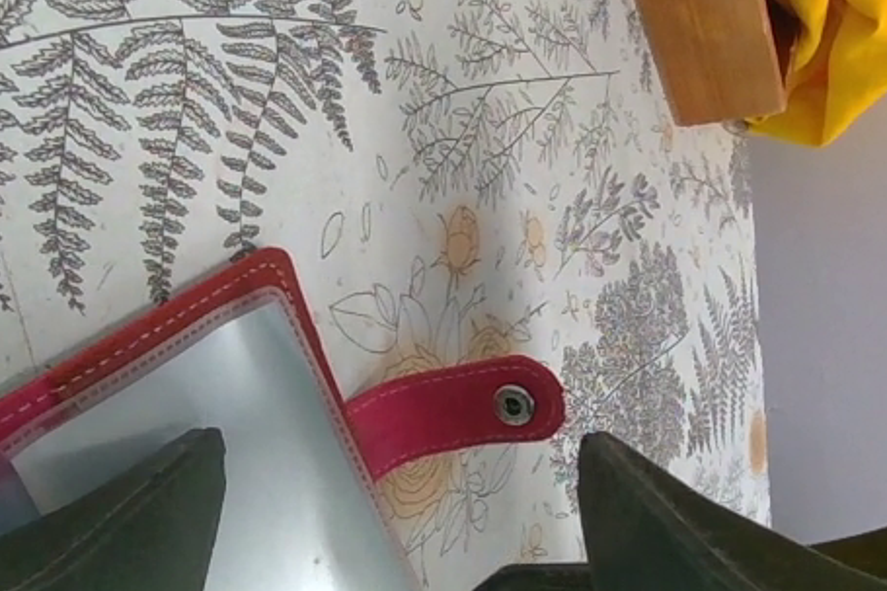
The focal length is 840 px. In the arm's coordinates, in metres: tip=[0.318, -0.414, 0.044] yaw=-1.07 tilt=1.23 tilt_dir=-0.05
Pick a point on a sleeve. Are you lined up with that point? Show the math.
Sleeve: pixel (266, 506)
Spot straight below the gripper: (285, 440)
Gap right in the picture ≈ -0.005 m
Gap up in the picture ≈ -0.012 m
Picture right, in the arm's axes = (cos(yaw), sin(yaw)) = (cos(-1.07), sin(-1.07)) = (0.480, -0.877)
Picture up, in the arm's axes = (-sin(yaw), cos(yaw)) = (0.877, 0.480)
Move = gap right * picture right + gap up * picture up = -0.005 * (0.480, -0.877) + (-0.012) * (0.877, 0.480) = (-0.013, -0.001) m
Goal = tip + move = (0.318, -0.414) + (-0.013, -0.001) = (0.305, -0.415) m
Length of the move = sqrt((-0.013)^2 + (-0.001)^2) = 0.013 m
Lined up (within 0.02 m)? 0.013 < 0.02, so yes
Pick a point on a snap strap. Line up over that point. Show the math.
Snap strap: pixel (464, 410)
Spot straight below the gripper: (285, 440)
Gap right in the picture ≈ 0.044 m
Gap up in the picture ≈ 0.006 m
Picture right, in the arm's axes = (cos(yaw), sin(yaw)) = (cos(-1.07), sin(-1.07)) = (0.480, -0.877)
Picture up, in the arm's axes = (-sin(yaw), cos(yaw)) = (0.877, 0.480)
Move = gap right * picture right + gap up * picture up = 0.044 * (0.480, -0.877) + 0.006 * (0.877, 0.480) = (0.026, -0.036) m
Goal = tip + move = (0.318, -0.414) + (0.026, -0.036) = (0.344, -0.450) m
Length of the move = sqrt(0.026^2 + (-0.036)^2) = 0.044 m
Lined up already (within 0.02 m)? 0.044 >= 0.02, so no
